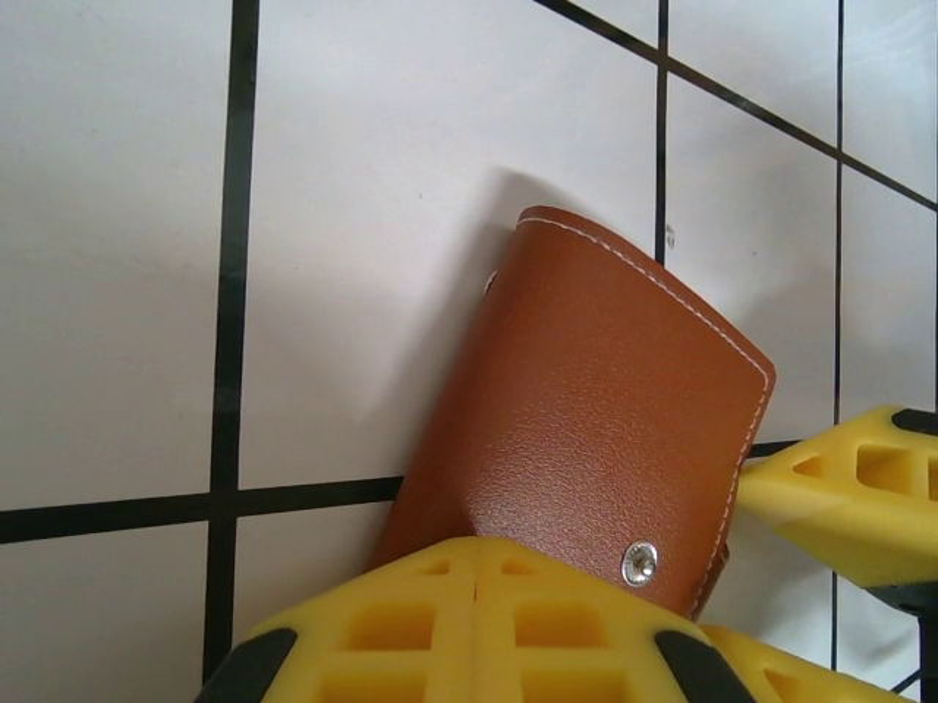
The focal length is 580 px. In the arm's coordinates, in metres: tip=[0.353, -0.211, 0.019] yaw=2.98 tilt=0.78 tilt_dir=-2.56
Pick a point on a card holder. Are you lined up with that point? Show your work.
Card holder: pixel (603, 412)
Going straight down, the gripper lands at: (430, 546)
Offset right in the image ≈ 0.022 m
Offset up in the image ≈ 0.024 m
Image right, in the arm's axes = (cos(yaw), sin(yaw)) = (cos(2.98), sin(2.98)) = (-0.987, 0.161)
Image up, in the arm's axes = (-sin(yaw), cos(yaw)) = (-0.161, -0.987)
Move = offset right × image right + offset up × image up = 0.022 × (-0.987, 0.161) + 0.024 × (-0.161, -0.987) = (-0.026, -0.020) m
Goal = tip + move = (0.353, -0.211) + (-0.026, -0.020) = (0.327, -0.231) m
Length of the move = √((-0.026)² + (-0.020)²) = 0.033 m
Lined up (within 0.02 m)? 0.033 ≥ 0.02, so no
